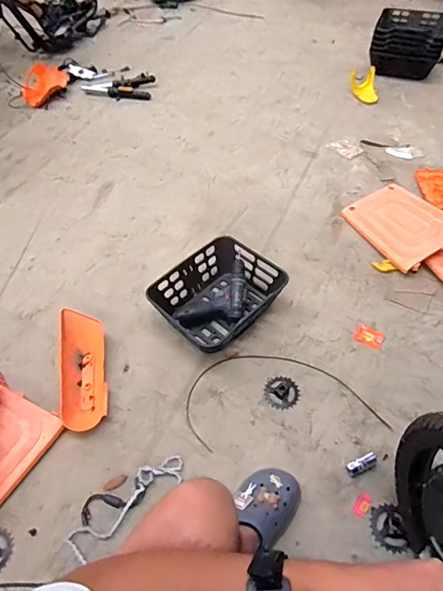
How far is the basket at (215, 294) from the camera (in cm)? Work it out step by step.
Edge pixels: (176, 330), (254, 251)
True span ≈ 30.9 cm
Span in the image = √((254 − 176)² + (330 − 251)²) = 111 px
Focal length ≈ 410 px
Distance = focal length × true span / span in the image = 410 × 30.9 / 111 = 114.1 cm
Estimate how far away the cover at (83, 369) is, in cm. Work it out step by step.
Edge pixels: (83, 313), (83, 432)
True span ≈ 30.3 cm
Span in the image = 432 − 313 = 119 px
Distance = focal length × true span / span in the image = 410 × 30.3 / 119 = 104.4 cm
